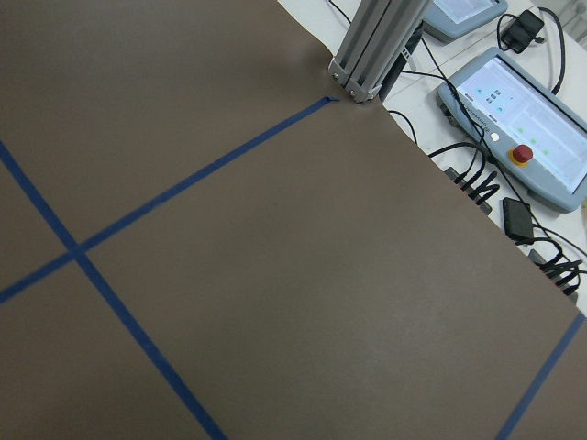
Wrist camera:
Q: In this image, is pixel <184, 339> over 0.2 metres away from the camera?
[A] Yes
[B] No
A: A
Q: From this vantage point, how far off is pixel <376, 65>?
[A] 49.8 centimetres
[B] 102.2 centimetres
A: A
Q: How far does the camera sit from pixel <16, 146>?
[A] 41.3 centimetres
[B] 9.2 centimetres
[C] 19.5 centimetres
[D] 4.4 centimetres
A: A
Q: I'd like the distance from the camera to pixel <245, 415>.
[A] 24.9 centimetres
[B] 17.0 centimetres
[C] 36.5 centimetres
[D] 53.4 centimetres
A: C
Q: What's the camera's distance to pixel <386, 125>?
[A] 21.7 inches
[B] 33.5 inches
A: A
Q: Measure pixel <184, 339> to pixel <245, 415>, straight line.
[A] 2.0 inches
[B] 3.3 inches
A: B
